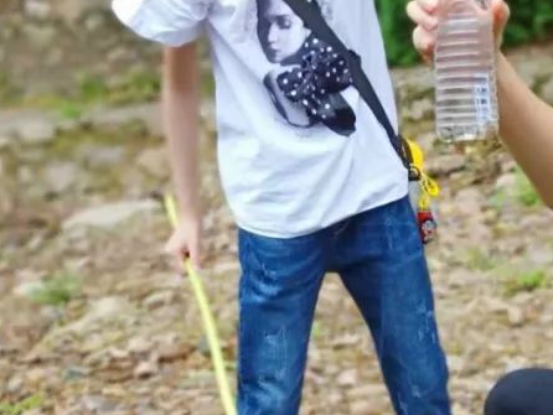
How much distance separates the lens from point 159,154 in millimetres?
6687

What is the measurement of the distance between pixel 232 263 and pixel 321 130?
282 cm

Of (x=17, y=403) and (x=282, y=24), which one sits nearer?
(x=282, y=24)

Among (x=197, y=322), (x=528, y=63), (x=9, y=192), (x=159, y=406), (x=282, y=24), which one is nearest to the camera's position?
(x=282, y=24)

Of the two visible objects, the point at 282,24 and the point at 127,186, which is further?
the point at 127,186

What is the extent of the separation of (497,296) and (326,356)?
0.72 meters

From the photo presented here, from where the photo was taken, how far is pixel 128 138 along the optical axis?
6.87 meters

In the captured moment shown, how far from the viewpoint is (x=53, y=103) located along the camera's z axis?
762 cm

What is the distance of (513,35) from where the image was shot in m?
6.20

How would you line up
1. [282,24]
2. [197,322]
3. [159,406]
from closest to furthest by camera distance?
[282,24] < [159,406] < [197,322]

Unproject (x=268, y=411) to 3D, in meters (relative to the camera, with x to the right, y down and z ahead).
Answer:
(-0.02, 0.40, 2.32)

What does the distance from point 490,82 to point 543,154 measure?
175mm

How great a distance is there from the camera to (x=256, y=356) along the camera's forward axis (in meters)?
2.32

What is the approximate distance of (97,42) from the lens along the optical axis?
765 centimetres

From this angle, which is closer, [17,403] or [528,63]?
[17,403]

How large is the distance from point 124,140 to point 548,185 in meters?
5.02

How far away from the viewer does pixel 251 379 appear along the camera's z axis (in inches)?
91.9

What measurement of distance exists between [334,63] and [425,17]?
389 mm

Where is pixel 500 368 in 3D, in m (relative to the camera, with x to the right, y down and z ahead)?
(0.70, 0.50, 3.65)

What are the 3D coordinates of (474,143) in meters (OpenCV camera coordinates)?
(0.34, -0.11, 2.05)

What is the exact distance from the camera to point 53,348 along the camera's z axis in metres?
4.50

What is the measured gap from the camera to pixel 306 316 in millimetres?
2330

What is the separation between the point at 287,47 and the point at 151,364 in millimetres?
2052
